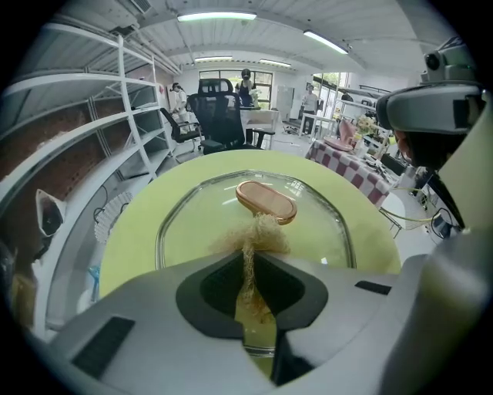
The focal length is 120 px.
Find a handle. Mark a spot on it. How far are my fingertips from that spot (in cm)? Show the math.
Where the fingertips would meet: pixel (255, 247), depth ≈ 11.0 cm
Handle: pixel (266, 200), depth ≈ 12.1 cm
Ahead = object depth - fingertip depth = 12.1 - 11.0 = 1.1 cm
Right of the fingertips ≈ 1.2 cm
Down from the fingertips ≈ -4.6 cm
Distance = sqrt(ahead^2 + right^2 + down^2) = sqrt(1.1^2 + 1.2^2 + (-4.6)^2) = 4.9 cm
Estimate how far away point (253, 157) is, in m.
0.360
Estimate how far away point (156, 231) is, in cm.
16.1
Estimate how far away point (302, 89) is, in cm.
411.0
